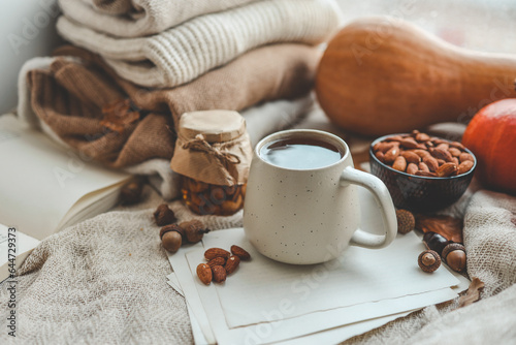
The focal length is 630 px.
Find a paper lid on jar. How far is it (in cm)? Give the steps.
Position in the image: (213, 125)
Edge pixels: (180, 125), (245, 126)
Size in the image = sqrt((245 - 180)^2 + (126 - 125)^2) = 65 px
Actual size: about 6.1 cm
Depth = focal length * actual size / size in the image = 630 * 6.1 / 65 = 59.1 cm
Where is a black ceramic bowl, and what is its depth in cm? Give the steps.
Position in the image: (420, 185)
Edge pixels: (371, 171), (461, 194)
Size in the image = sqrt((461 - 371)^2 + (194 - 171)^2) = 93 px
Actual size: about 8.5 cm
Depth = focal length * actual size / size in the image = 630 * 8.5 / 93 = 57.6 cm
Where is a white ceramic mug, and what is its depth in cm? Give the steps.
Position in the image: (311, 206)
Edge pixels: (246, 198), (395, 215)
Size in the image = sqrt((395 - 246)^2 + (215 - 198)^2) = 150 px
Actual size: about 12.1 cm
Depth = focal length * actual size / size in the image = 630 * 12.1 / 150 = 50.8 cm
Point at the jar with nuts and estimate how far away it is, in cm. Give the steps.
Position in the image: (213, 161)
Edge pixels: (211, 111), (215, 214)
Size in the image = sqrt((215 - 211)^2 + (214 - 111)^2) = 103 px
Actual size: about 9.6 cm
Depth = focal length * actual size / size in the image = 630 * 9.6 / 103 = 58.7 cm
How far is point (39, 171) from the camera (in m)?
0.619
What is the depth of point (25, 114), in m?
0.679
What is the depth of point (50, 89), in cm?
66.9
